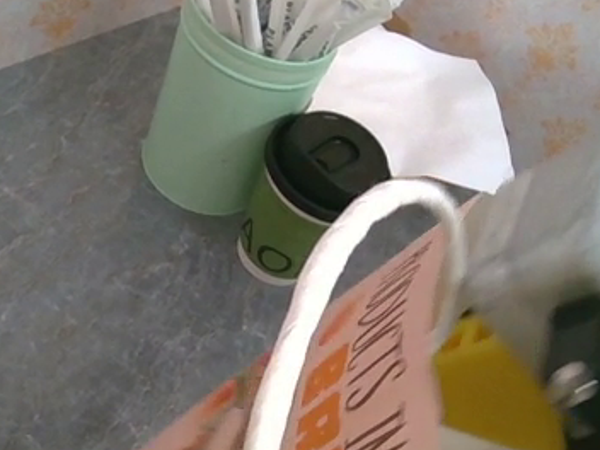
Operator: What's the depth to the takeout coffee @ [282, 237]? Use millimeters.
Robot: That's 465 mm.
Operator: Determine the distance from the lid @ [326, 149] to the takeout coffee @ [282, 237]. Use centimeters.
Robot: Straight line: 6.7 cm.
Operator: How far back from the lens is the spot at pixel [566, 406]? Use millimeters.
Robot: Maybe 112 mm.
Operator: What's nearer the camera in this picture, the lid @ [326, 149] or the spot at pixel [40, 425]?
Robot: The spot at pixel [40, 425] is nearer.
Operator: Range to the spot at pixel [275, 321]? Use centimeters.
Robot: About 49.9 cm.
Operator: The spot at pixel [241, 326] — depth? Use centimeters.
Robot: The camera is 48.4 cm from the spot at pixel [241, 326].
